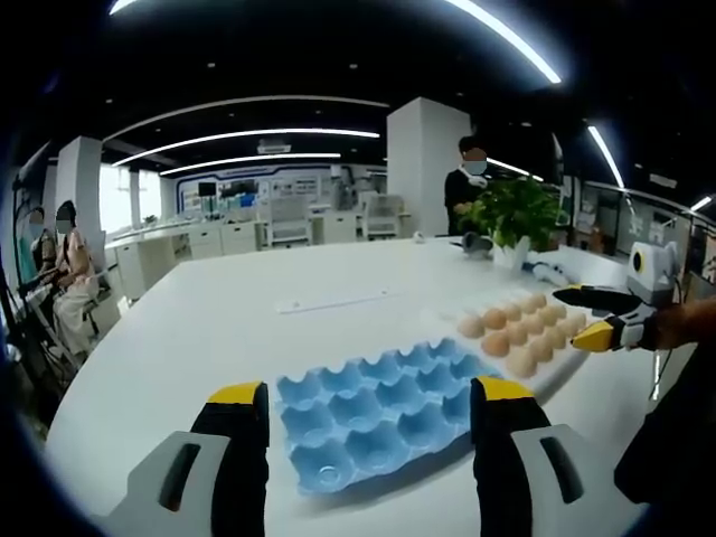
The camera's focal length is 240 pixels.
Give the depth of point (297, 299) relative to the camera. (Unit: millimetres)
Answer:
514 millimetres
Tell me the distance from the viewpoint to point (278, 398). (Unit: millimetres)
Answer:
241 millimetres
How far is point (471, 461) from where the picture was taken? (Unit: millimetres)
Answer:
154 millimetres
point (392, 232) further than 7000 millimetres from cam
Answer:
No
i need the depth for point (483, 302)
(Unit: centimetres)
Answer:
44 centimetres
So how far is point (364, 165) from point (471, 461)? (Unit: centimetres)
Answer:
662 centimetres
